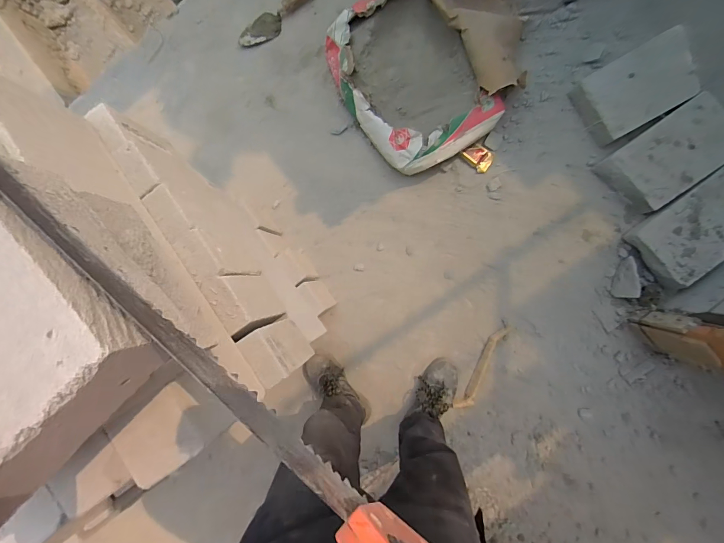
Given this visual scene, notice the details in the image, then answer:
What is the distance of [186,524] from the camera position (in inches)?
55.09

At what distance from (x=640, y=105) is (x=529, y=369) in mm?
898

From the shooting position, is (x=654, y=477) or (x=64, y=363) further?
(x=654, y=477)

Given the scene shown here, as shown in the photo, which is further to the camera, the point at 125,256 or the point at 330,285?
the point at 330,285

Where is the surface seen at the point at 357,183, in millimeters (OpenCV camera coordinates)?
(-16, -313, 1291)

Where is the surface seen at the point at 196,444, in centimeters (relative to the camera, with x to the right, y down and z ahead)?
(-19.8, 20.7, 43.6)

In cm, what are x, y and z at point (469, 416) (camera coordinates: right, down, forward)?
(35.4, 47.6, 119.7)

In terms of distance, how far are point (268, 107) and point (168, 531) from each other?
1.635 m

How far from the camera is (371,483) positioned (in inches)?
48.08

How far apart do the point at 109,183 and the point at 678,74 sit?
60.93 inches

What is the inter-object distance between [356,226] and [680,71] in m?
1.099

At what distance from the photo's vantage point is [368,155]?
1271mm

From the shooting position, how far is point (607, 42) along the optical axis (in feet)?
3.940

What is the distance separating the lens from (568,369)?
115.4cm

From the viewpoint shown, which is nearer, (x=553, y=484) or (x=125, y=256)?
(x=125, y=256)

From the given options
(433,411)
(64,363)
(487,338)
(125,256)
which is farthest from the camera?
(487,338)

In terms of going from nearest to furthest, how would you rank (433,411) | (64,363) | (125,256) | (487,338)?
(64,363) < (125,256) < (433,411) < (487,338)

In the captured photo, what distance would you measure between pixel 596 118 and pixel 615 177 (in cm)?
20.5

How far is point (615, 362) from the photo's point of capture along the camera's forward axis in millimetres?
1146

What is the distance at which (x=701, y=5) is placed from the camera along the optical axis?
1.236 metres

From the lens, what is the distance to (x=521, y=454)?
118.7 centimetres

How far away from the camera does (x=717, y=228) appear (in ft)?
3.588

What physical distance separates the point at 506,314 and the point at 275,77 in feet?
3.807
